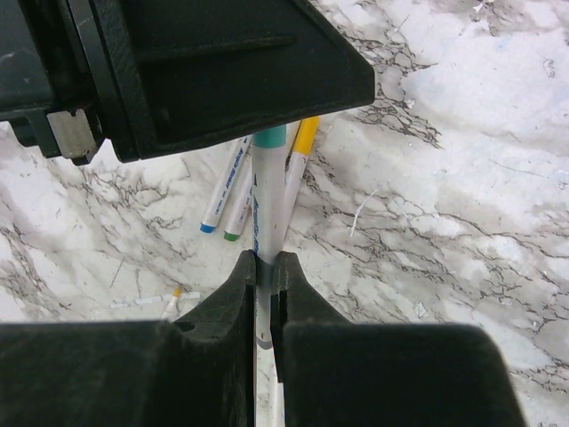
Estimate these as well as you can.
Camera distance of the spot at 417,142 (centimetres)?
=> Somewhere near 24.6 cm.
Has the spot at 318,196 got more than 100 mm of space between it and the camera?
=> yes
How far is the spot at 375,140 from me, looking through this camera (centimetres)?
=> 25.3 cm.
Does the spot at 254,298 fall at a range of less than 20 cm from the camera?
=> yes
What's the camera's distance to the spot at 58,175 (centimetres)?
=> 32.1 cm.
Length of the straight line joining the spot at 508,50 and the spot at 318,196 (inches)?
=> roughly 6.3 in
